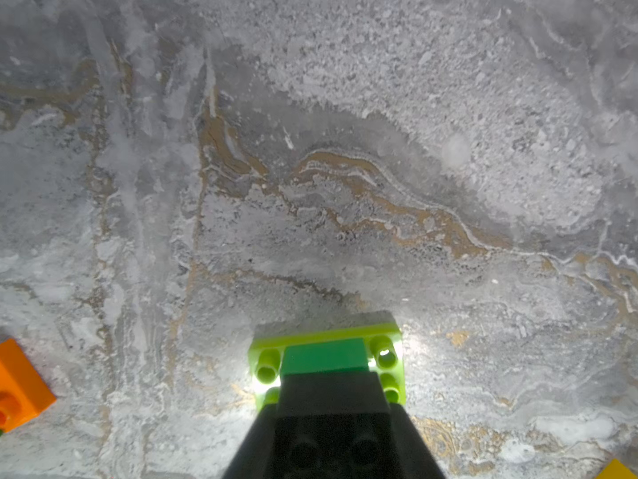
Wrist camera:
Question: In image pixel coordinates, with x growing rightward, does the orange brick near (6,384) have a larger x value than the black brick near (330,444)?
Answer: no

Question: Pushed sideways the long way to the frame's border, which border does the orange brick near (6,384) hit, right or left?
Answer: right

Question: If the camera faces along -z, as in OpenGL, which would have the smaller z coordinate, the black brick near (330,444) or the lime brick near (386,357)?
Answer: the lime brick

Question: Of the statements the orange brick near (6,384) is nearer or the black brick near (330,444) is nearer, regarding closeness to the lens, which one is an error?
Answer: the orange brick is nearer

